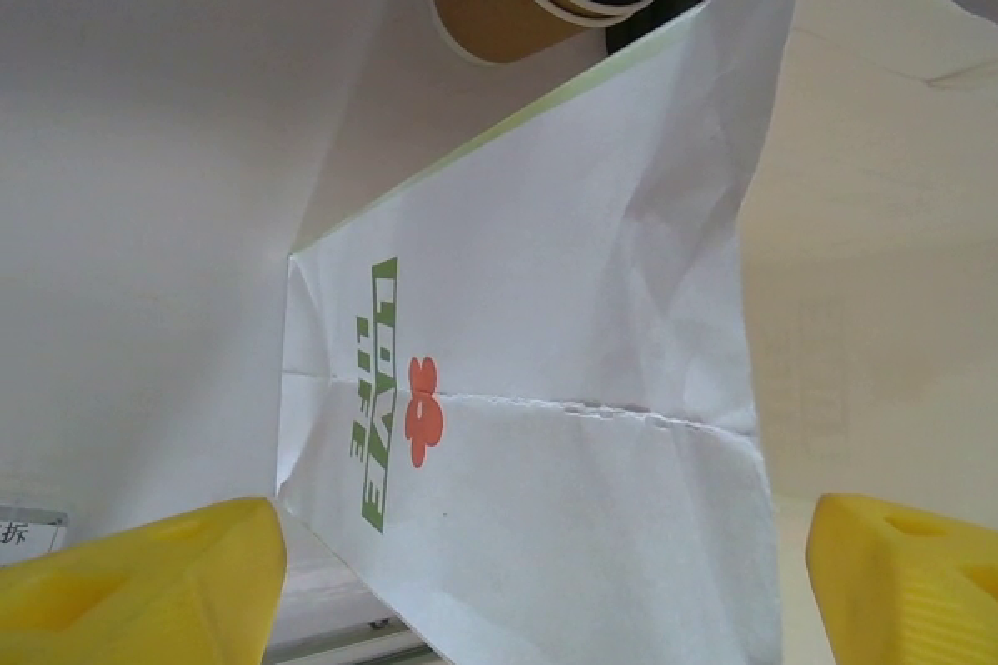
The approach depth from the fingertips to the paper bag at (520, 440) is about 2.7 cm.
